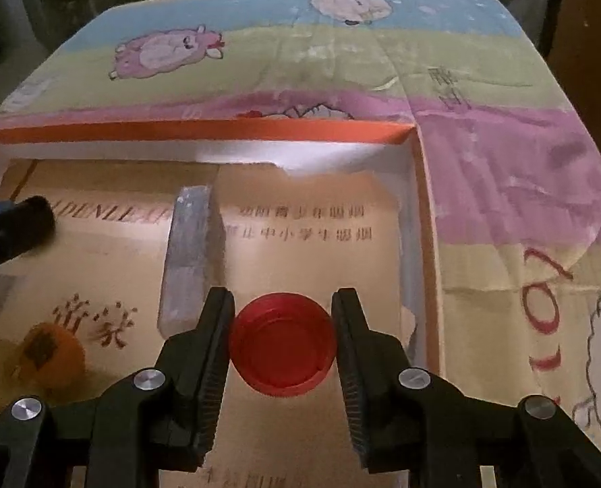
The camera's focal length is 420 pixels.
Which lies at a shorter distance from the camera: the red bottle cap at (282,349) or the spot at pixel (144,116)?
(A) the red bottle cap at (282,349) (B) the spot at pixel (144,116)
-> (A) the red bottle cap at (282,349)
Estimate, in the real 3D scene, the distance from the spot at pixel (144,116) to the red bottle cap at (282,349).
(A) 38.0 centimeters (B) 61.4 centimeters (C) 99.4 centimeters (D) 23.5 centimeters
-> (D) 23.5 centimeters
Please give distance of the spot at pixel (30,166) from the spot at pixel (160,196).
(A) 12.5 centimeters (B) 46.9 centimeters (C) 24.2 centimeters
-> (A) 12.5 centimeters
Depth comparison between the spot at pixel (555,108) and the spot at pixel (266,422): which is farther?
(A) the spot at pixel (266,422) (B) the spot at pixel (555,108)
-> (B) the spot at pixel (555,108)
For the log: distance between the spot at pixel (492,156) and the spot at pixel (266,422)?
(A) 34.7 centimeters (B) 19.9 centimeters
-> (B) 19.9 centimeters
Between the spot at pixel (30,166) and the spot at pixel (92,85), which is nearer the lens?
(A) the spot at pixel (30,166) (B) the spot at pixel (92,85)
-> (A) the spot at pixel (30,166)
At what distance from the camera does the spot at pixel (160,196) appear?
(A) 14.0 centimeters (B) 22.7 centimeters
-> (B) 22.7 centimeters
